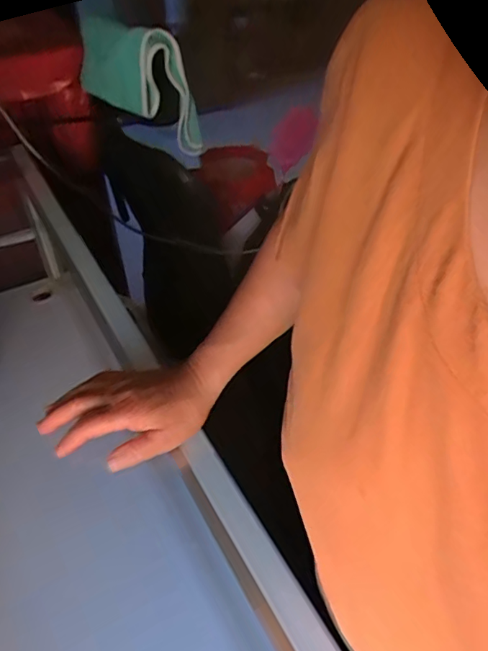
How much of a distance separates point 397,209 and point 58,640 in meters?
0.888

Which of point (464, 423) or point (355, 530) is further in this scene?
point (355, 530)

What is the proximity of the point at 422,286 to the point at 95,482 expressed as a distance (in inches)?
32.67

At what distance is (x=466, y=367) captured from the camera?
0.683ft

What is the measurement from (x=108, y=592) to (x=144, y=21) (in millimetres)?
972

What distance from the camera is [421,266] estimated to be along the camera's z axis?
8.87 inches

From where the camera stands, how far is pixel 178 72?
32.94 inches

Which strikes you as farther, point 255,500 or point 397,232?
point 255,500

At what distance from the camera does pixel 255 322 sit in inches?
18.12

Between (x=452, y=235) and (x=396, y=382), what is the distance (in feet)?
0.237

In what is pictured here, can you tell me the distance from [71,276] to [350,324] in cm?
94.6

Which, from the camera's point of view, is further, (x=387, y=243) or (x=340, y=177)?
(x=340, y=177)

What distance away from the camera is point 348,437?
27.1cm

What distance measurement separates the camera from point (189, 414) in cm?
44.8

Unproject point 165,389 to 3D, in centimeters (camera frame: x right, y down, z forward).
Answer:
(-7.0, 5.6, 44.5)

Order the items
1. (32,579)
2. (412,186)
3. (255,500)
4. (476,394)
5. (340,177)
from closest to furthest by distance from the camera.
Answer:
(476,394) < (412,186) < (340,177) < (255,500) < (32,579)

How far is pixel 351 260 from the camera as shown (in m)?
0.268

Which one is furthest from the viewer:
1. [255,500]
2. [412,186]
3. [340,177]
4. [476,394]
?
[255,500]

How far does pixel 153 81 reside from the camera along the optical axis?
0.810 meters

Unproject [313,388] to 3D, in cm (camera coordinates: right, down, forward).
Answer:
(4.2, 3.8, 30.0)

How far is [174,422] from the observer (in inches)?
17.28

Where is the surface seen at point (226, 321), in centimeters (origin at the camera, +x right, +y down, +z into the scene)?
(-1.6, -0.4, 46.6)

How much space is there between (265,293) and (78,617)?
707mm
